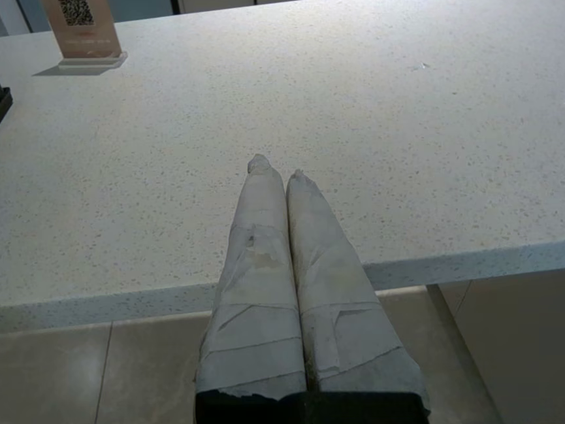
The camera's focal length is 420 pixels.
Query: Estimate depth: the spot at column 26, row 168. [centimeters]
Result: About 43.2 centimeters.
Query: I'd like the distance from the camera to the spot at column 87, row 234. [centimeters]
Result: About 35.8 centimeters.
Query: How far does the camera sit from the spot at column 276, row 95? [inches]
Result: About 20.2 inches.
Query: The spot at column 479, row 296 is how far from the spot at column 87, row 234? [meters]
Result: About 0.960 meters.
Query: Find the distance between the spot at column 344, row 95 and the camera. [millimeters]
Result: About 505 millimeters.
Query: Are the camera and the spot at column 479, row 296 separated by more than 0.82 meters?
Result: Yes.
